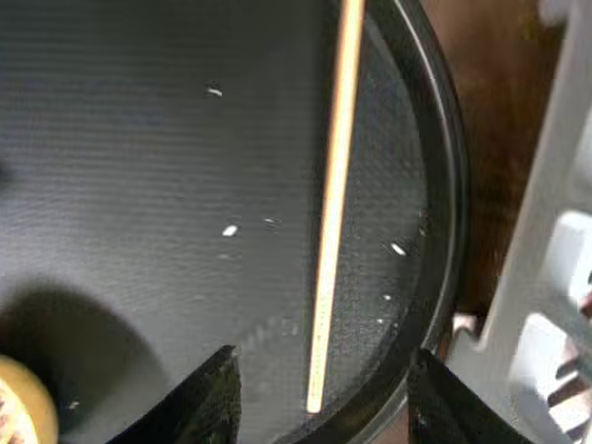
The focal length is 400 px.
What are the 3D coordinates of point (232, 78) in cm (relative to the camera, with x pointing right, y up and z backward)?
(-3.2, 7.3, -20.5)

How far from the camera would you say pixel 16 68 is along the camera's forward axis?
0.22 metres

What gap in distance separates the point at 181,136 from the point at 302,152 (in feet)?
0.21

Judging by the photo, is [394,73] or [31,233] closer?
[394,73]

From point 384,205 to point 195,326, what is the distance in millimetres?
128

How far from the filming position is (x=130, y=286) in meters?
0.23

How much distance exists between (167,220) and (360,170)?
0.356 feet

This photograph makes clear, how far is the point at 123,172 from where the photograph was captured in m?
0.22

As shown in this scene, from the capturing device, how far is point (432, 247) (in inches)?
8.12

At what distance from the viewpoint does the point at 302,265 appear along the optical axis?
0.22 meters

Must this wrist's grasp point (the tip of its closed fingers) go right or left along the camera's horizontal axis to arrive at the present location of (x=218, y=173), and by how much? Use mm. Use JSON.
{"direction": "left", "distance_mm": 45}

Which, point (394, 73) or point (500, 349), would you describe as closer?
point (500, 349)

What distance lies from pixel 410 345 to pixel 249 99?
0.511 feet

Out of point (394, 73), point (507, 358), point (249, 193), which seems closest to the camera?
point (507, 358)

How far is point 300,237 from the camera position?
21.7 cm

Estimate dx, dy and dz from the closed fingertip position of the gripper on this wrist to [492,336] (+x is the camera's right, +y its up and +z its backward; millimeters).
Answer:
(85, -17, -82)

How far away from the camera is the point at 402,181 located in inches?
8.07

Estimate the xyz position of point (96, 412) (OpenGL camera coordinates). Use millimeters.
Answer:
(-123, -118, -254)

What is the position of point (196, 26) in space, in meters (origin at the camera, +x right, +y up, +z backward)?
(-0.049, 0.098, -0.202)

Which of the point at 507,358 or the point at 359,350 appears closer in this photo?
the point at 507,358

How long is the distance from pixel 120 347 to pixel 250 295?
0.09 m

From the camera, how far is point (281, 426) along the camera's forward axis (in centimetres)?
24.1

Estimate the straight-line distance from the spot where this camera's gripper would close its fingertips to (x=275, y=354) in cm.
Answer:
14.5

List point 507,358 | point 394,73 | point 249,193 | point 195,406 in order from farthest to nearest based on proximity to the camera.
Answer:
point 249,193 → point 394,73 → point 507,358 → point 195,406

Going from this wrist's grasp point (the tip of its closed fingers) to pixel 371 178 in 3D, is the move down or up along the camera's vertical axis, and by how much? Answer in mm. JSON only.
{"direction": "up", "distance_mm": 57}

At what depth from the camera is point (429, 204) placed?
0.669 ft

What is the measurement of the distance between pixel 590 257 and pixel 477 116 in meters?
0.09
